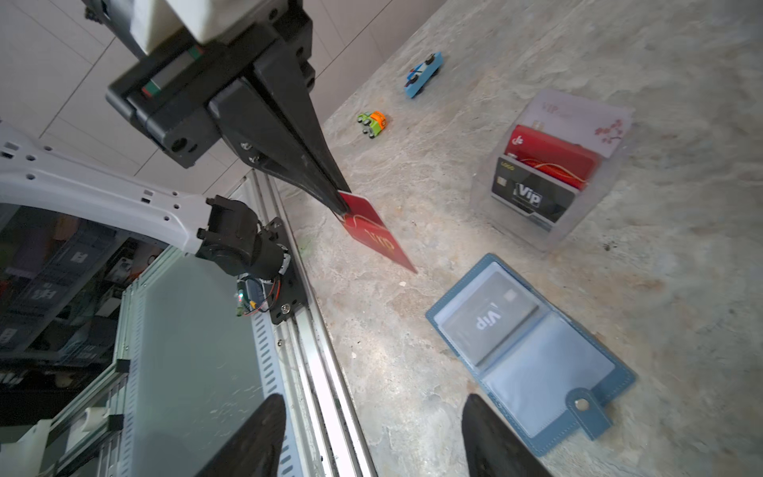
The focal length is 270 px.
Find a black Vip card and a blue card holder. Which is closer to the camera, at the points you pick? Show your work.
Black Vip card: pixel (528, 189), depth ≈ 28.4 cm
Blue card holder: pixel (549, 376), depth ≈ 24.5 cm
Comparison: 24.5 < 28.4
Closer: blue card holder
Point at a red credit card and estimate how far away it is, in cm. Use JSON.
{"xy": [361, 222], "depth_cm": 15.9}
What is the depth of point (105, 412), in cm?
59.6
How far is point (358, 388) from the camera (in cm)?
34.1
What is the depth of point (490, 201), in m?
0.332
